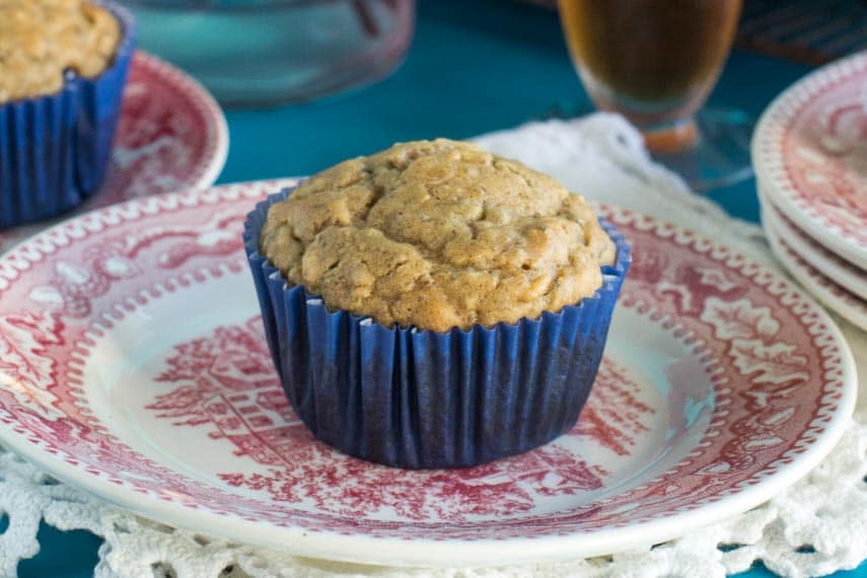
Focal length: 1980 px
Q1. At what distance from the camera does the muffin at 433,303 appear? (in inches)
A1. About 13.9 in from the camera.

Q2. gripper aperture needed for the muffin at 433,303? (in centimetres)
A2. Around 6.6 cm, I'd say.

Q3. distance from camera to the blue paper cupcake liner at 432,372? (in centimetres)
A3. Around 36.0 cm.

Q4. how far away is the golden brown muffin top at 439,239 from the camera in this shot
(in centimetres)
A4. I'd say 36.3 cm.

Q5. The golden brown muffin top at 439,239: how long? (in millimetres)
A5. About 65 mm, I think.

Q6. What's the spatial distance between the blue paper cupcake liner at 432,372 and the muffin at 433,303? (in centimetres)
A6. Somewhere around 1.4 cm.

